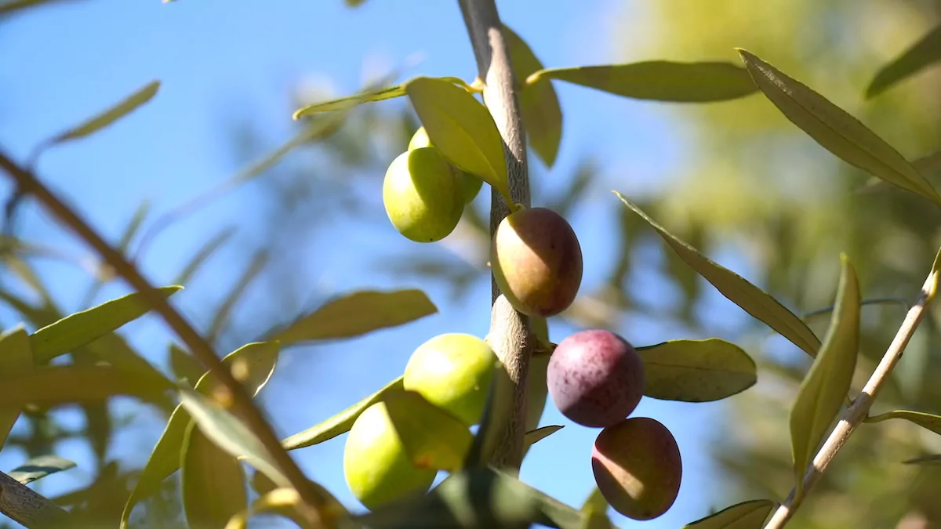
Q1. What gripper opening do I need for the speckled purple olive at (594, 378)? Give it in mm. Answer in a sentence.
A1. In reality, the speckled purple olive at (594, 378) is 19 mm wide.

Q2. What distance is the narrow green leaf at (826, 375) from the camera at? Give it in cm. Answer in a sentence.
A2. The z-distance from the camera to the narrow green leaf at (826, 375) is 23.4 cm.

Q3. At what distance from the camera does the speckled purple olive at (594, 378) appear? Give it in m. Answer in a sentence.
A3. From the viewpoint of this photo, the speckled purple olive at (594, 378) is 0.248 m away.

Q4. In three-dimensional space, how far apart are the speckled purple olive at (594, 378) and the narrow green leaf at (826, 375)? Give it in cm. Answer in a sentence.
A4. The 3D distance between the speckled purple olive at (594, 378) and the narrow green leaf at (826, 375) comes to 4.3 cm.

